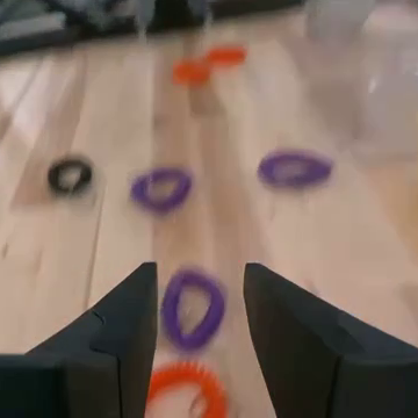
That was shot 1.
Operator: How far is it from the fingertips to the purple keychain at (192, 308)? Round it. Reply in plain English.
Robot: 5 inches, roughly.
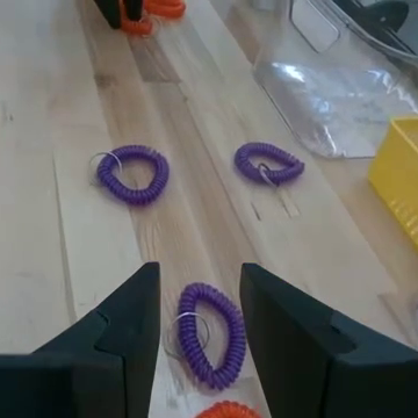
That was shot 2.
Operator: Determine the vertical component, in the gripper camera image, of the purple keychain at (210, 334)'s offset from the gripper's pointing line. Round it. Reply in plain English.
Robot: 3 inches down in the wrist view.
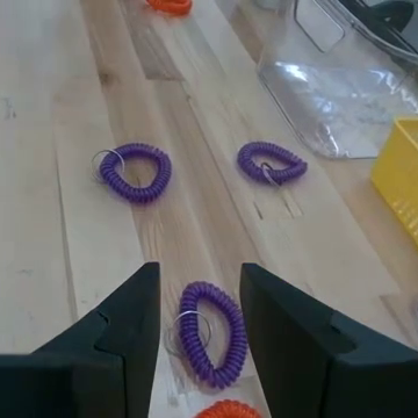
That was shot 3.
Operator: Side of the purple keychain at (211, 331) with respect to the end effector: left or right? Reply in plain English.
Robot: Should be right.
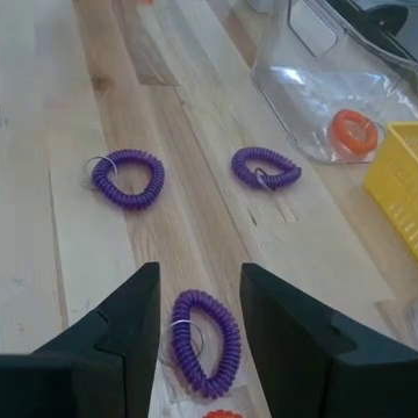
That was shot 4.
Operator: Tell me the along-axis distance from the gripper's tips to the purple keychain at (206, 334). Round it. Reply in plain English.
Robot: Approximately 3 inches.
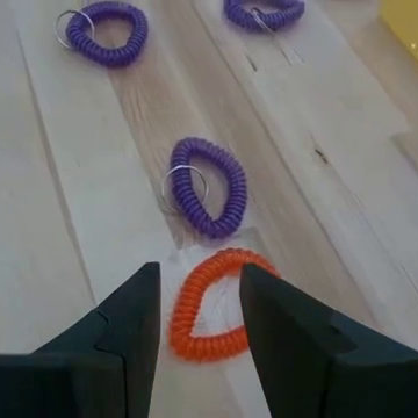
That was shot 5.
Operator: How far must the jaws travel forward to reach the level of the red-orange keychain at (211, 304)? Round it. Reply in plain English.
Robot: Roughly 2 inches.
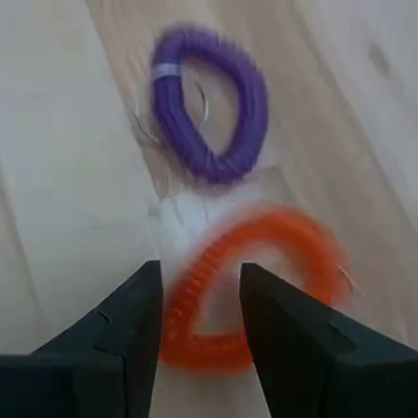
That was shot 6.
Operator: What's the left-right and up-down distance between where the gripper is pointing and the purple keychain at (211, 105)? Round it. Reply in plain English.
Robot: Translate 0 inches right and 2 inches up.
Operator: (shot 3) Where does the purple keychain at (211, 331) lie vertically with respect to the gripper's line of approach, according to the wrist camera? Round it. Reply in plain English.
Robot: Should be 3 inches down.
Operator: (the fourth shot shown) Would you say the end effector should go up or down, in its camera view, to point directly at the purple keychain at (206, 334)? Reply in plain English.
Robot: It has to go down to point at the purple keychain at (206, 334).
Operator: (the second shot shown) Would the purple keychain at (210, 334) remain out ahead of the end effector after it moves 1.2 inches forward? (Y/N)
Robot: Y
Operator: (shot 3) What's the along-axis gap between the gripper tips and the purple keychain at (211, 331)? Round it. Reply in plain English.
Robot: I'd say 3 inches.
